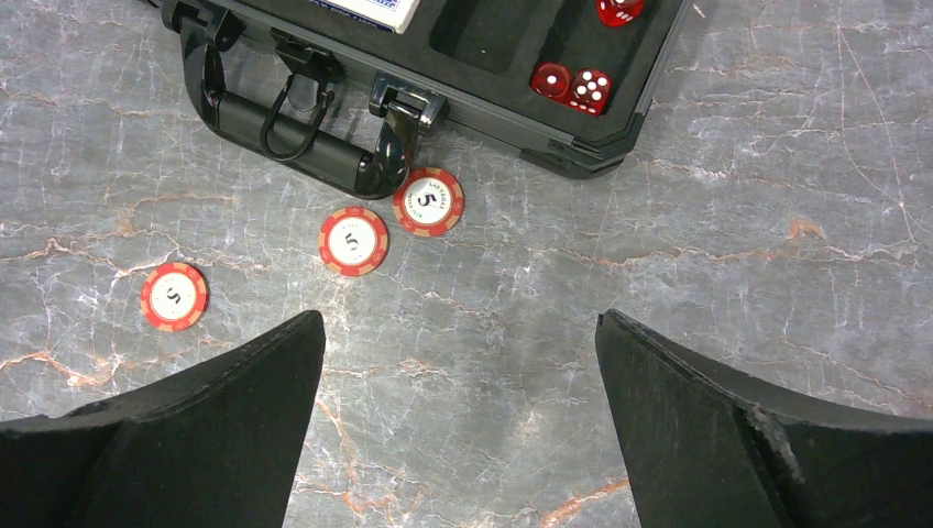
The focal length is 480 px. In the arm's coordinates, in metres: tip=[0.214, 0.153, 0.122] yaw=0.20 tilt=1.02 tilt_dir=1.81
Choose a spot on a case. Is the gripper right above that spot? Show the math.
Case: at (518, 121)
Going straight down, the gripper lands at: (474, 323)
Error right in the image ≈ 0.023 m
Error up in the image ≈ 0.091 m
Image right, in the arm's axes = (cos(yaw), sin(yaw)) = (cos(0.20), sin(0.20)) = (0.980, 0.199)
Image up, in the arm's axes = (-sin(yaw), cos(yaw)) = (-0.199, 0.980)
Move = error right · image right + error up · image up = 0.023 · (0.980, 0.199) + 0.091 · (-0.199, 0.980) = (0.004, 0.094) m
Target = tip + move = (0.214, 0.153) + (0.004, 0.094) = (0.218, 0.247) m
Length of the move = √(0.004² + 0.094²) = 0.094 m
Lined up (within 0.02 m)? 0.094 ≥ 0.02, so no
